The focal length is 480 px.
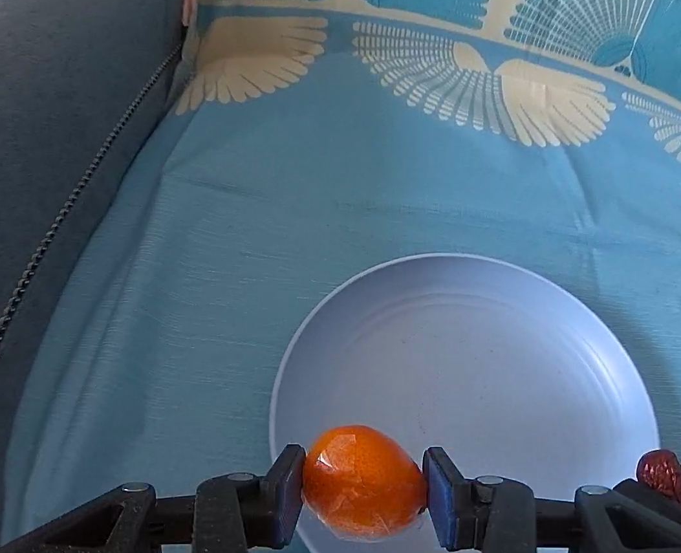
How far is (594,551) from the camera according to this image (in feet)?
0.212

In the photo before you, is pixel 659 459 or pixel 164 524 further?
pixel 659 459

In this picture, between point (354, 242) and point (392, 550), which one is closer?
point (392, 550)

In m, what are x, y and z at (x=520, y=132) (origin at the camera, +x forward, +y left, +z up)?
(0.385, -0.152, 0.128)

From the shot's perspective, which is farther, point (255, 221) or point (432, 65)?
point (432, 65)

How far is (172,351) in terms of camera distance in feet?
0.779

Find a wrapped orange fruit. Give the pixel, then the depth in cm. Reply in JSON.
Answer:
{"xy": [364, 482], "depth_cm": 12.1}

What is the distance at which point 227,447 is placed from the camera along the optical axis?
0.211 meters

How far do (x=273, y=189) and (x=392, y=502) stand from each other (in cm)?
24.0

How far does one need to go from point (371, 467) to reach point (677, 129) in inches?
20.66

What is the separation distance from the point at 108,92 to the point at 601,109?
1.455 ft

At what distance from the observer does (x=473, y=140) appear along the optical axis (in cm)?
37.1

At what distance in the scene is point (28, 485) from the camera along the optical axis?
0.176 metres

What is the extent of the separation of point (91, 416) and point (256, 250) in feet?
0.441

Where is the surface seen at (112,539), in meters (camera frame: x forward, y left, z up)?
(0.068, 0.041, -0.044)

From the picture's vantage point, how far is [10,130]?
208 mm

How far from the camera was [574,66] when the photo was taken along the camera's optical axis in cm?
44.3

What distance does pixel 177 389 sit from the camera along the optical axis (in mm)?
226
